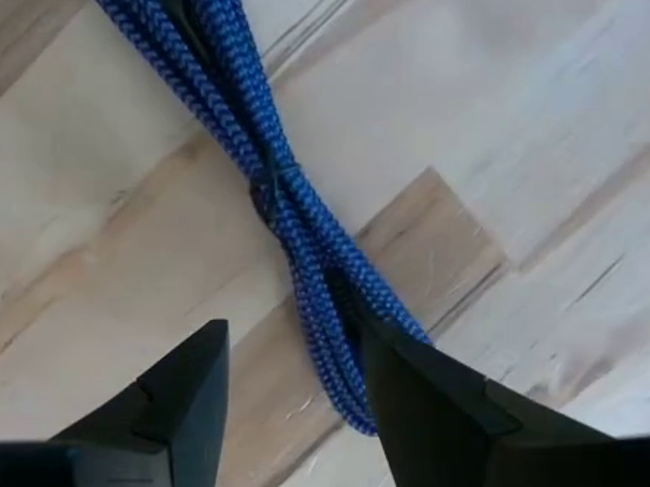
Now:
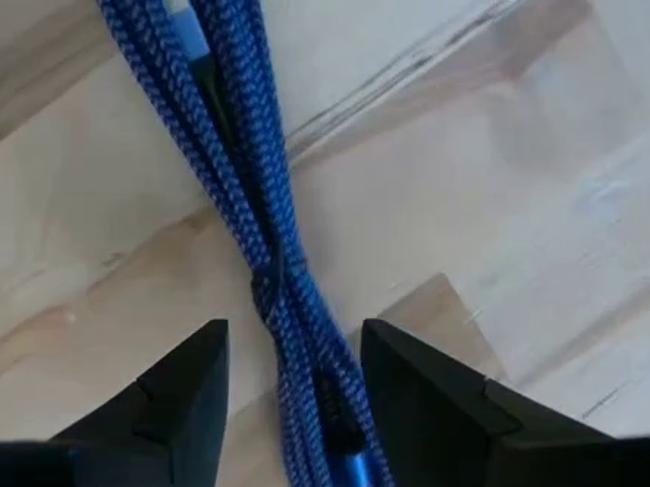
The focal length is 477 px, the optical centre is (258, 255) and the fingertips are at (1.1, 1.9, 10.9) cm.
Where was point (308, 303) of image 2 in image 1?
[307, 201]
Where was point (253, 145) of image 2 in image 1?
[228, 61]
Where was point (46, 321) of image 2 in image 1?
[67, 265]
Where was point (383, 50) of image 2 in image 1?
out of view
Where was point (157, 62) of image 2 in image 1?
out of view
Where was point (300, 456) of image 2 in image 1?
[328, 360]
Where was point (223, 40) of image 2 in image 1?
out of view
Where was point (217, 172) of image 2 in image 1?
[200, 92]
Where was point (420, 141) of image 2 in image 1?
[391, 38]
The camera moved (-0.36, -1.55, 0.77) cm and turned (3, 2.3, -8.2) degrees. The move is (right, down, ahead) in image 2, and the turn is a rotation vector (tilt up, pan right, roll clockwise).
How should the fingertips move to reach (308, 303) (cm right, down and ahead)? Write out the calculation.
Same point in image 1: (307, 201)
Lens distortion: small
Corrected for the turn = (307, 201) rotated by (-3, -2.3, 8.2) degrees = (293, 232)
Shift in y = 232 - 303 = -71 px
Pixels from centre = 232 - 255 = -23 px
Depth = (focal length * move down - pixels from centre * move ahead) / shift = (477 * (-1.55) - (-23) * 0.77) / (-71) = (-739.35 - (-17.71)) / (-71) = -721.64 / (-71) = 10.2 cm
Right of the camera = (x - centre x) * depth / focal length = (308 - 258) * 10.2 / 477 = 1.1 cm
Down from the camera = (y - centre y) * depth / focal length = (303 - 255) * 10.2 / 477 = 1.0 cm
Offset = (right, down, depth) - fingertips = (1.1, 1.0, 10.2) - (1.1, 1.9, 10.9) = (0.0, -0.9, -0.7) cm
Would the fingertips close on that exact spot? maybe
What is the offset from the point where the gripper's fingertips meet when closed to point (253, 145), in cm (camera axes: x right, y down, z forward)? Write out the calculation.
Same point in image 1: (228, 61)
Lens distortion: small
Corrected for the turn = (228, 61) rotated by (-3, -2.3, 8.2) degrees = (235, 85)
Shift in y = 85 - 145 = -60 px
Pixels from centre = 85 - 255 = -170 px
Depth = (focal length * move down - pixels from centre * move ahead) / shift = (477 * (-1.55) - (-170) * 0.77) / (-60) = (-739.35 - (-130.9)) / (-60) = -608.45 / (-60) = 10.1 cm
Right of the camera = (x - centre x) * depth / focal length = (253 - 258) * 10.1 / 477 = -0.1 cm
Down from the camera = (y - centre y) * depth / focal length = (145 - 255) * 10.1 / 477 = -2.3 cm
Offset = (right, down, depth) - fingertips = (-0.1, -2.3, 10.1) - (1.1, 1.9, 10.9) = (-1.2, -4.2, -0.8) cm
Would the fingertips close on that exact spot? no
